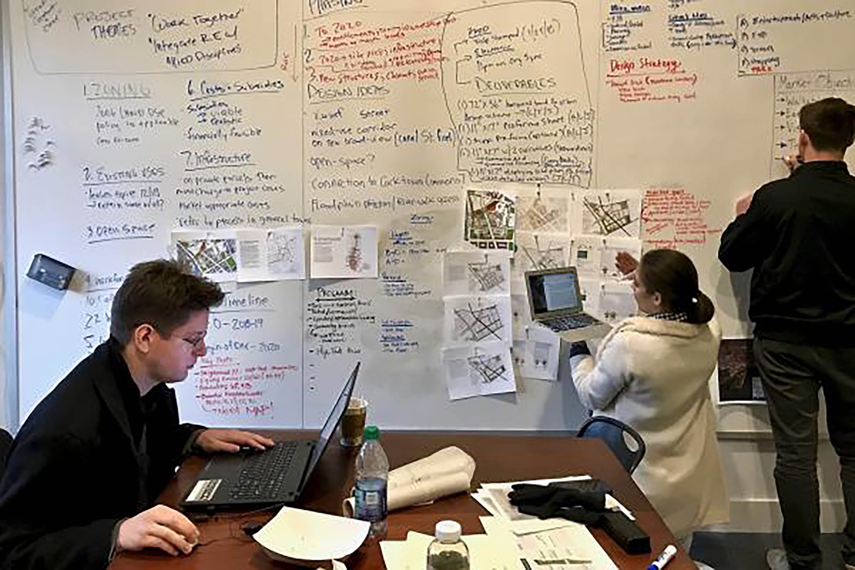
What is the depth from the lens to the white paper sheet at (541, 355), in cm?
336.3
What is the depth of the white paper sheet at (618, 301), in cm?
330.9
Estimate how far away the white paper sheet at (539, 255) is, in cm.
332.6
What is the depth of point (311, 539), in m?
1.663
